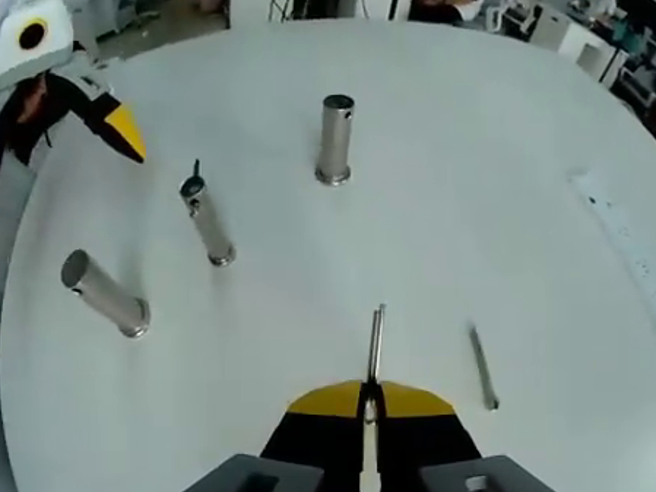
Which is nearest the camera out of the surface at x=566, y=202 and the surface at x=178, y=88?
The surface at x=566, y=202
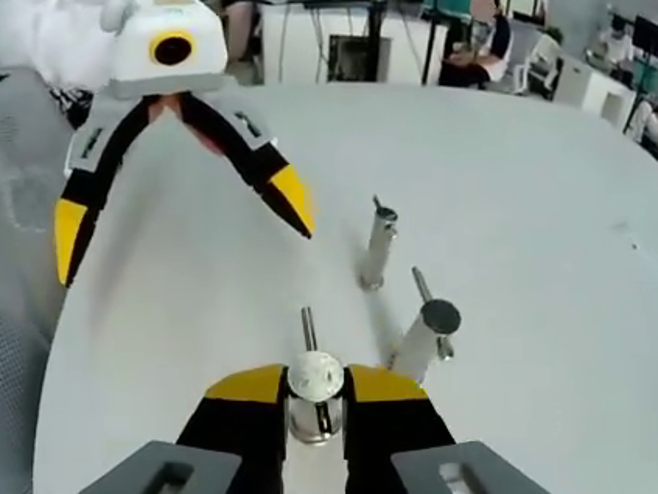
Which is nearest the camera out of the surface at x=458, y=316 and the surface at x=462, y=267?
The surface at x=458, y=316
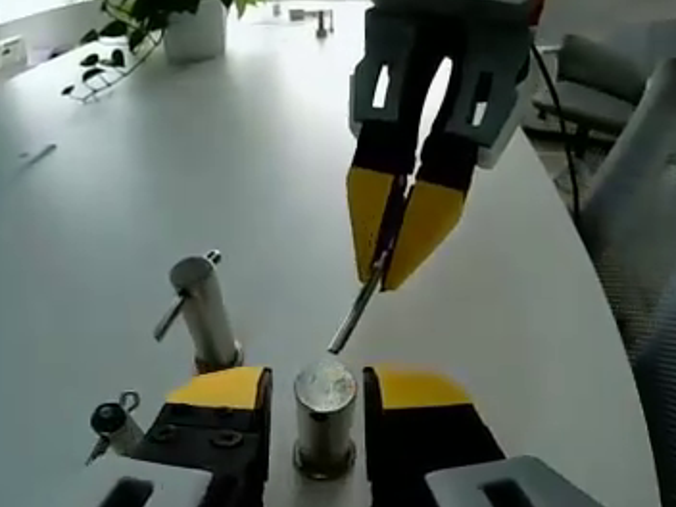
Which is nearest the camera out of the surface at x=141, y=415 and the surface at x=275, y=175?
The surface at x=141, y=415
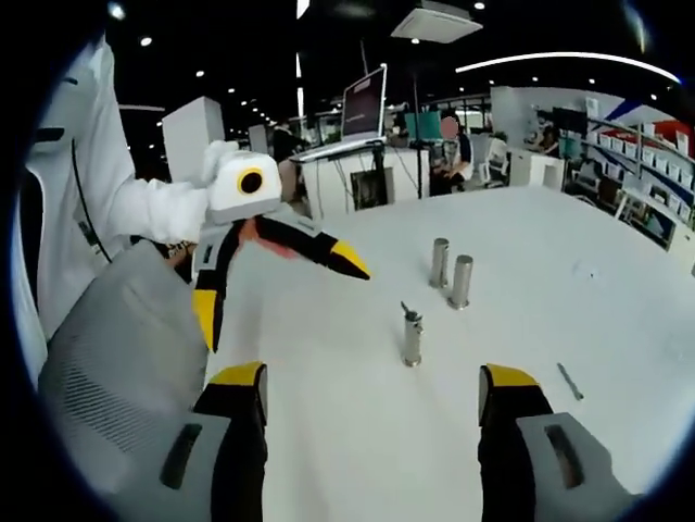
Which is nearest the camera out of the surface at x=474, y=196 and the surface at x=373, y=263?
The surface at x=373, y=263
